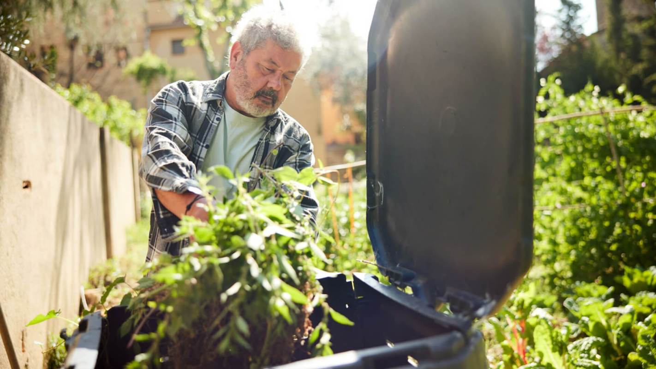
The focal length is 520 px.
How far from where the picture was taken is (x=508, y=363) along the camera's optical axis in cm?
273

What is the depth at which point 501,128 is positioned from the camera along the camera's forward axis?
130 cm

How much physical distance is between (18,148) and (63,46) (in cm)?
1298

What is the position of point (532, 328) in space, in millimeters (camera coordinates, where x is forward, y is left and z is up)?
(2887, -1147, -805)

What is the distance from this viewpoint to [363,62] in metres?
26.4

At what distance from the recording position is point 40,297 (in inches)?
123

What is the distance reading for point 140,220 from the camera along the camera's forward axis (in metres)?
10.4

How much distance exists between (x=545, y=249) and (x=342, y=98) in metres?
23.8

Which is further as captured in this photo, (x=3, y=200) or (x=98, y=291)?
(x=98, y=291)

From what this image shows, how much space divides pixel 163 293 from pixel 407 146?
2.79 feet

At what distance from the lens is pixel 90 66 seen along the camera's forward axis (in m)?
17.9

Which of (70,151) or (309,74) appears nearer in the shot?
(70,151)

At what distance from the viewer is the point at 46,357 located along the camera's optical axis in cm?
306

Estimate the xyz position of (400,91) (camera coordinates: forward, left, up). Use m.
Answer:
(1.65, -0.23, 0.30)

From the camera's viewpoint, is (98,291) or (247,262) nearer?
(247,262)

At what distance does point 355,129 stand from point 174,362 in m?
30.0

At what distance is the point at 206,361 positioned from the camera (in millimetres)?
1163

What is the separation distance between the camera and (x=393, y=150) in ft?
5.55

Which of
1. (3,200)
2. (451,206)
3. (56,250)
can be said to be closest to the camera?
(451,206)

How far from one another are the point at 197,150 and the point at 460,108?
1.05 m

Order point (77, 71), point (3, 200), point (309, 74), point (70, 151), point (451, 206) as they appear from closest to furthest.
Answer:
point (451, 206) → point (3, 200) → point (70, 151) → point (77, 71) → point (309, 74)

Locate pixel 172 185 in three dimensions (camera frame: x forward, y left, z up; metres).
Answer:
(1.49, 0.45, 0.00)

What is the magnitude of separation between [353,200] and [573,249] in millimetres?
2302
